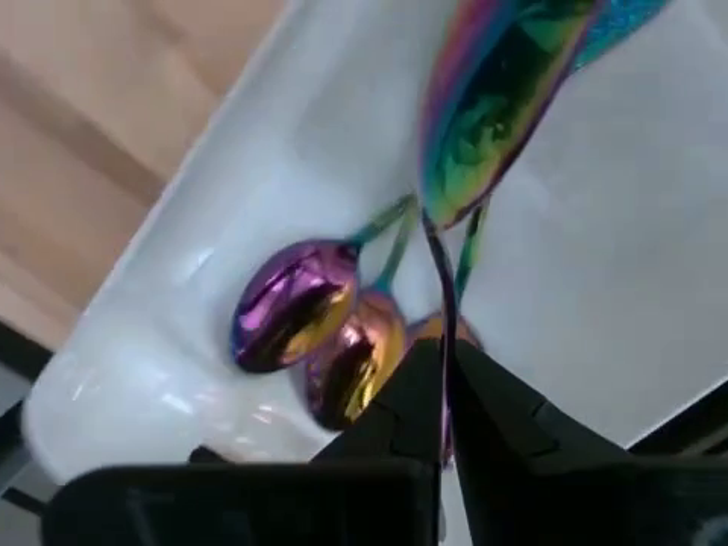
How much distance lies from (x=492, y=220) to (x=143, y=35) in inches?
4.97

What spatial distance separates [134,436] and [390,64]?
0.200 metres

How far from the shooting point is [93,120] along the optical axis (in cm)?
17.1

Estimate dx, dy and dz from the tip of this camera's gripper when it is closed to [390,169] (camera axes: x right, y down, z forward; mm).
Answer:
(-10, -53, 57)

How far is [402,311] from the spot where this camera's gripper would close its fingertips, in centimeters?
8.0

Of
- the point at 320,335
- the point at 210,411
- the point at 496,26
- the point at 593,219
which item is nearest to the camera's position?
the point at 496,26

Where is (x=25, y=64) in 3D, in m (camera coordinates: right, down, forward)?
(-0.108, -0.067, 0.164)

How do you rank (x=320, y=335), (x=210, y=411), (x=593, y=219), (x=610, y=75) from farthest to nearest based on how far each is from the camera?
1. (x=210, y=411)
2. (x=320, y=335)
3. (x=593, y=219)
4. (x=610, y=75)

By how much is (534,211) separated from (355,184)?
2.46 inches

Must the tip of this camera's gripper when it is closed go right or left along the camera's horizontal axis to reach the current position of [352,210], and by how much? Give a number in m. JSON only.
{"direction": "left", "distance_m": 0.023}

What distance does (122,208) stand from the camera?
0.606ft

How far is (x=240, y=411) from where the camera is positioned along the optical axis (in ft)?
0.733

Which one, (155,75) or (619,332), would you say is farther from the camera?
(619,332)

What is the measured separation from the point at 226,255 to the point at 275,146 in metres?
0.047

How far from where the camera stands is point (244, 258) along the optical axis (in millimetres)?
187

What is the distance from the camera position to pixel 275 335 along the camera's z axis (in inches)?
7.43

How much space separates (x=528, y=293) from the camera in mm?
180

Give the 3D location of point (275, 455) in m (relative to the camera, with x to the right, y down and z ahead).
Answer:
(-0.041, 0.085, 0.233)

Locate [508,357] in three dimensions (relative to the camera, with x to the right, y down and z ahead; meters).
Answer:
(0.058, 0.034, 0.194)

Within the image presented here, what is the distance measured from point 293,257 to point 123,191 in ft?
0.212

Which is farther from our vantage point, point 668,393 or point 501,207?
point 668,393

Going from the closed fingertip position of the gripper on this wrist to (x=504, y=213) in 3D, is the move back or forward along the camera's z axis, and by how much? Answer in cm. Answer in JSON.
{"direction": "forward", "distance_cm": 6.0}

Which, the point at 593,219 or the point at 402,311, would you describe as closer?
the point at 593,219

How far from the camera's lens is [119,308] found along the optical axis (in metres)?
0.206

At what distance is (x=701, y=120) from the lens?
14.7cm

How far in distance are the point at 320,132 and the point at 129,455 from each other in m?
0.182

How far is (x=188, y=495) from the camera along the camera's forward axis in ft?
0.119
